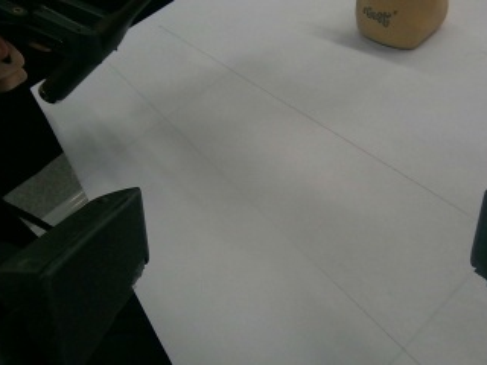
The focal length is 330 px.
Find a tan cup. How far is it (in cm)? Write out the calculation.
Pixel: (397, 23)
Edge pixels: (358, 24), (440, 24)
Apparent size = 440 − 358 = 82 px
Physical size ≈ 7.5 cm
Distance = focal length × physical size / apparent size = 330 × 7.5 / 82 = 30.2 cm
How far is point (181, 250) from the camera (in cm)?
25.5
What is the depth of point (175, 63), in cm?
41.6
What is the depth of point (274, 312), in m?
0.210
